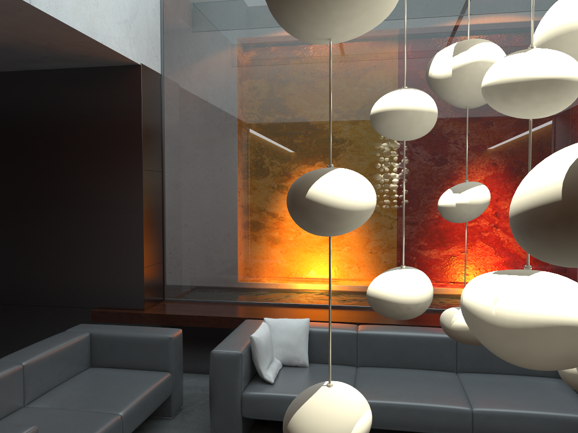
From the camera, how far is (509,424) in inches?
123

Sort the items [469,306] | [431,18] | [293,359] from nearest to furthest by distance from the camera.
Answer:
1. [469,306]
2. [293,359]
3. [431,18]

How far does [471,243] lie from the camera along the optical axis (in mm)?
4810

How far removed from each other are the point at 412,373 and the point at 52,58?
418cm

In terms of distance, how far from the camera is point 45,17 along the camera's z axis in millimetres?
3566

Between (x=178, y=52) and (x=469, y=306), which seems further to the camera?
(x=178, y=52)

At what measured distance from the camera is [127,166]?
4.90m

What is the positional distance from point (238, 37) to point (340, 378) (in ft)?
11.4

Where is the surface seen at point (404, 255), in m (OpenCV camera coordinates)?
(1.14, 0.38, 4.93)

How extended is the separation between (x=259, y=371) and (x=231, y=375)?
0.23 m

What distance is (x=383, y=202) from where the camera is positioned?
4.95 metres

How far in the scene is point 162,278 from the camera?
535 cm

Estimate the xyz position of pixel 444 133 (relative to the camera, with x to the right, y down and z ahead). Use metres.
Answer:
(1.50, -0.80, 4.82)

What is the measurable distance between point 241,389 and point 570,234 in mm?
3473

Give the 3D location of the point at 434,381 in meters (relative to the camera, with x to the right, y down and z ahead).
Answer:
(1.05, 1.19, 3.59)

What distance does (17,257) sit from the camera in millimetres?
5155

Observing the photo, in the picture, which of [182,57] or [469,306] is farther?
[182,57]

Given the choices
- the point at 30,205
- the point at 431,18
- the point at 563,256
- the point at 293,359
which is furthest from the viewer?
the point at 30,205

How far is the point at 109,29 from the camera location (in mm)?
4283

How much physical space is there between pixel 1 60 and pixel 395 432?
4.71 meters

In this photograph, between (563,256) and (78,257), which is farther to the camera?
(78,257)

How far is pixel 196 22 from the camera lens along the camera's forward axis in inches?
205

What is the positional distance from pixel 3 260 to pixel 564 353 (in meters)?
5.75
